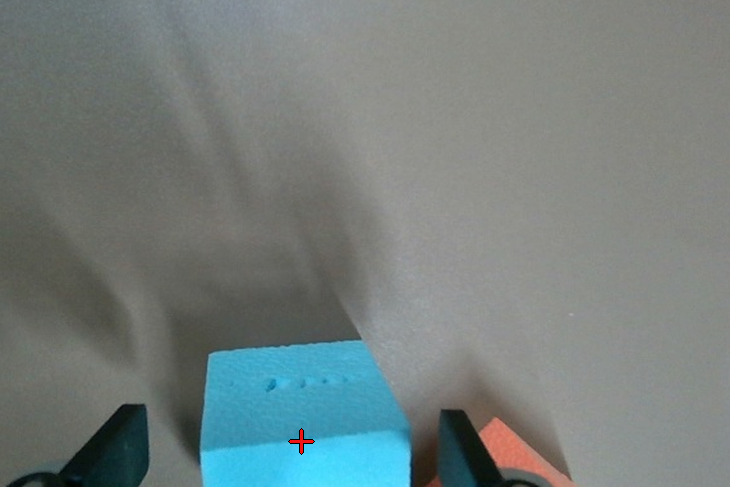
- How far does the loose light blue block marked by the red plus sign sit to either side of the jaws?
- Roughly 0.4 cm to the right for the loose light blue block marked by the red plus sign.
